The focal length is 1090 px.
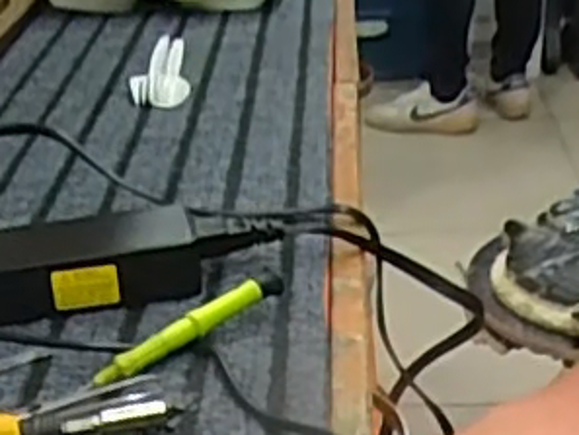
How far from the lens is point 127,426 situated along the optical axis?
0.421 metres

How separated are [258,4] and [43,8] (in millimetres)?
202

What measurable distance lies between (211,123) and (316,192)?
141 mm

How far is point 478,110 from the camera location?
2.775 meters

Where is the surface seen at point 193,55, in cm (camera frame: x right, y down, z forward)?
(-7.6, -12.7, 88.1)

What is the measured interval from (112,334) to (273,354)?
0.267ft

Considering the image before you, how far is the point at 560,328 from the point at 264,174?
0.553 meters

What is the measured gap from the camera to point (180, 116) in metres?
0.768

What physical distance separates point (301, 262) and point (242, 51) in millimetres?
373

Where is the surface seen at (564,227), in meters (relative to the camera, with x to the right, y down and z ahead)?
(0.319, 0.012, 1.282)

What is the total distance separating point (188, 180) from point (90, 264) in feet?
0.533

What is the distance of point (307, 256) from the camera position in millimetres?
563

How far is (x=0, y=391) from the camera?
47.0 cm

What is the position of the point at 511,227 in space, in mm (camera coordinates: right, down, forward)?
(261, 12, 1296)

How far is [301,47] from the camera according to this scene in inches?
35.86

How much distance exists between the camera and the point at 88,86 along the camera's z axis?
847 millimetres

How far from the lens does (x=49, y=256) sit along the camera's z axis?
0.513 m

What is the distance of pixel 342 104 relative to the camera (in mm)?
770
